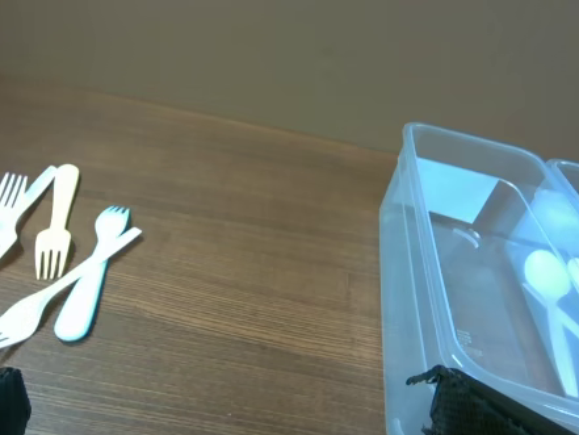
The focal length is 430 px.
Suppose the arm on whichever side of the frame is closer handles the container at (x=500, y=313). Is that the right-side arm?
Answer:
Yes
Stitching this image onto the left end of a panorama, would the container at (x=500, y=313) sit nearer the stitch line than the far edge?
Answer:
Yes
